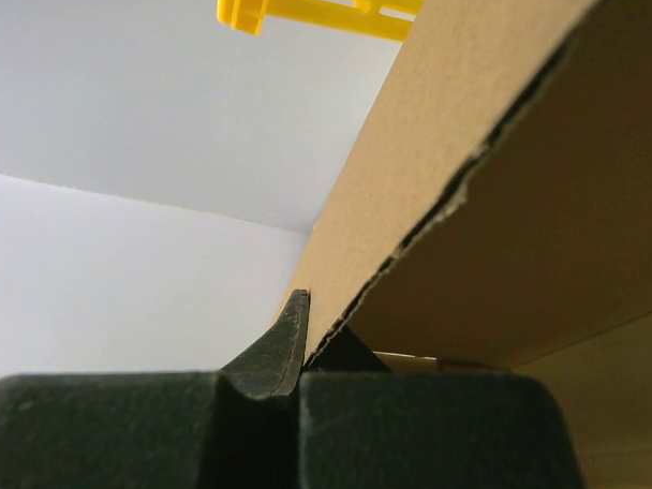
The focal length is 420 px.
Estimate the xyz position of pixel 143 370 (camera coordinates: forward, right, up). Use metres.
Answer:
(0.743, -0.323, -0.222)

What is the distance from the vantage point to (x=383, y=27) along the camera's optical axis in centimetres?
23.8

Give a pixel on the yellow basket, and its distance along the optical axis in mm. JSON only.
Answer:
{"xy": [240, 11], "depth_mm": 217}

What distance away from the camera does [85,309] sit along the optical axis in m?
0.757

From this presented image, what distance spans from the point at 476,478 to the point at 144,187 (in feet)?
3.021

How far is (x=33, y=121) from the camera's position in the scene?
704 millimetres

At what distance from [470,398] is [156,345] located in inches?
32.33

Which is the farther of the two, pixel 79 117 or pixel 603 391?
pixel 79 117

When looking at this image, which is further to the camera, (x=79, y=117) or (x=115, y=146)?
(x=115, y=146)

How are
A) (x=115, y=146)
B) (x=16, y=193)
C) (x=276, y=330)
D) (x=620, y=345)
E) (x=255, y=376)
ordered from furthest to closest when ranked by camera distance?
(x=16, y=193), (x=115, y=146), (x=620, y=345), (x=276, y=330), (x=255, y=376)

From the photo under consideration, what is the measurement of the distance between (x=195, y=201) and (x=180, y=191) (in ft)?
0.132

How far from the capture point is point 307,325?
0.368 ft

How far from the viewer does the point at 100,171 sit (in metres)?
0.813

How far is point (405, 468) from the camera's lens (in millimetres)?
29

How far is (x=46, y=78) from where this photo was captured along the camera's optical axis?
62.8cm

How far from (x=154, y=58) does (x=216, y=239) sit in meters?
0.397

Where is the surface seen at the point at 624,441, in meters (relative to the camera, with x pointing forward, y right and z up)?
(0.215, 0.157, -0.103)

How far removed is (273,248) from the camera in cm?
93.9
